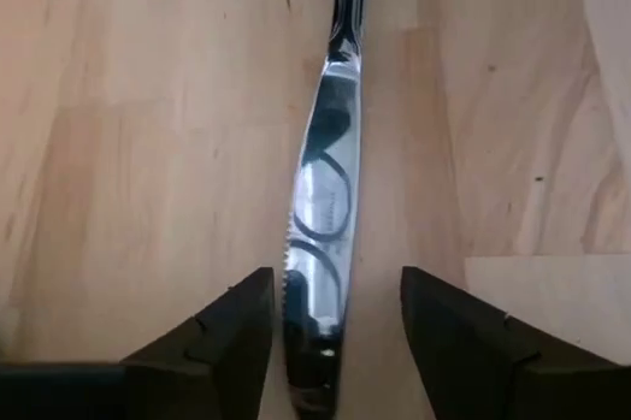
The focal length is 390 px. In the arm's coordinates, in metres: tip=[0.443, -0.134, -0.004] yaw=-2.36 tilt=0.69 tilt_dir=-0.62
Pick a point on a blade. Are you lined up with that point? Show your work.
Blade: pixel (323, 218)
Spot straight below the gripper: (340, 288)
Gap right in the image ≈ -0.004 m
Gap up in the image ≈ 0.020 m
Image right, in the arm's axes = (cos(yaw), sin(yaw)) = (cos(-2.36), sin(-2.36)) = (-0.710, -0.704)
Image up, in the arm's axes = (-sin(yaw), cos(yaw)) = (0.704, -0.710)
Move = gap right × image right + gap up × image up = -0.004 × (-0.710, -0.704) + 0.020 × (0.704, -0.710) = (0.017, -0.011) m
Target = tip + move = (0.443, -0.134) + (0.017, -0.011) = (0.460, -0.145) m
Distance to move = √(0.017² + (-0.011)²) = 0.02025 m
Lined up (within 0.02 m)? 0.02025 ≥ 0.02, so no
